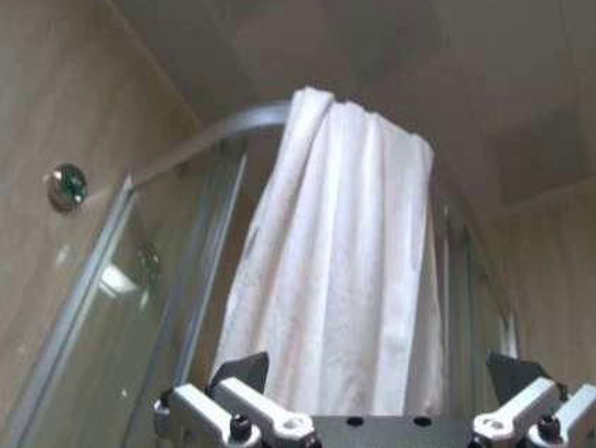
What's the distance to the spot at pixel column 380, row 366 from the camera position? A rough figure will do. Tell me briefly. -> Roughly 78 cm.
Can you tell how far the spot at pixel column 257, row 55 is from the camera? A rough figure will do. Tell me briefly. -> The depth is 148 cm.
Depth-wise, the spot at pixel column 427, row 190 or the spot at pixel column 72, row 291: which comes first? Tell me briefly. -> The spot at pixel column 427, row 190.
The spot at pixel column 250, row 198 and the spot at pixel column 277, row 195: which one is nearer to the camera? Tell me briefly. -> The spot at pixel column 277, row 195 is closest.
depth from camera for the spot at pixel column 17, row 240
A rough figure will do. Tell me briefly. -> Roughly 115 cm.
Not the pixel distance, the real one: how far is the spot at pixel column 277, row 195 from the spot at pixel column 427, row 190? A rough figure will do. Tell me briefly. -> Somewhere around 35 cm.
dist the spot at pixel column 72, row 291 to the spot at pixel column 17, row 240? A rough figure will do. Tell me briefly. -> Straight line: 15 cm.
